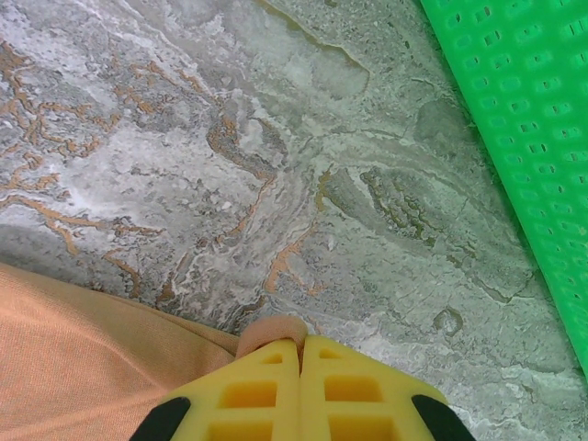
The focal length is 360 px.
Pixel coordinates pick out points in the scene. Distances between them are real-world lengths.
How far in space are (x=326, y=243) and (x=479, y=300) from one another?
0.07 meters

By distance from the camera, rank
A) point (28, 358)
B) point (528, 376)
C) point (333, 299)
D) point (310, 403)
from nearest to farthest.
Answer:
point (310, 403) → point (28, 358) → point (333, 299) → point (528, 376)

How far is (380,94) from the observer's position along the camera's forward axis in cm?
13.0

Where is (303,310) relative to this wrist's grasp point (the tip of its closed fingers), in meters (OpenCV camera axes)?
(0.002, -0.005, 0.029)

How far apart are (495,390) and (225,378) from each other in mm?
134

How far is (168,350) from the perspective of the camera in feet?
0.34

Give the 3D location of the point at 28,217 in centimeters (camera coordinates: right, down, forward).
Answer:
(-7.2, -0.1, 9.5)

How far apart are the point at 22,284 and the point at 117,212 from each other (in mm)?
29

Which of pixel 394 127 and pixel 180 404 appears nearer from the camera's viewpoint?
pixel 180 404

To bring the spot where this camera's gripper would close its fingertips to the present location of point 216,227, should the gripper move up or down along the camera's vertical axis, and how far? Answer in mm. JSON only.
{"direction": "up", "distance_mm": 33}

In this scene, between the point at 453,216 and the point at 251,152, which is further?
the point at 453,216

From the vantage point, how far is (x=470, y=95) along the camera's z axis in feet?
0.42

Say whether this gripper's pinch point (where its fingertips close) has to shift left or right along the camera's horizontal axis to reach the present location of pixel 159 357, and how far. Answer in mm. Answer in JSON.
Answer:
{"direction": "left", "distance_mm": 39}

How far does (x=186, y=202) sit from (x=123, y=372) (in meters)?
0.05

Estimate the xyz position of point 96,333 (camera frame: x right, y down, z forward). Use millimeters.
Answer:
(-53, 30, 95)

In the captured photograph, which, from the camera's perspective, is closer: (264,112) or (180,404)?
(180,404)

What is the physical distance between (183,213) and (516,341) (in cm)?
14.9

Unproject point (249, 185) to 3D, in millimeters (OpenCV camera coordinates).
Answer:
(-15, -11, 115)

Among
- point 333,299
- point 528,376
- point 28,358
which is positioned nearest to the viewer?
point 28,358

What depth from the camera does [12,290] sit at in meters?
0.09

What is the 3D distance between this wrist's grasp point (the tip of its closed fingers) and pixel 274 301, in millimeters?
28

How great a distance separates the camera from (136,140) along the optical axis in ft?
0.34

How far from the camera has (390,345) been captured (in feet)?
0.44

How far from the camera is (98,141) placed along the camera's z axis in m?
0.10

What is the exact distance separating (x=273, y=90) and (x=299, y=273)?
6.1cm

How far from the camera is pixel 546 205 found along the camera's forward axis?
121mm

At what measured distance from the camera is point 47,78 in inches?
3.79
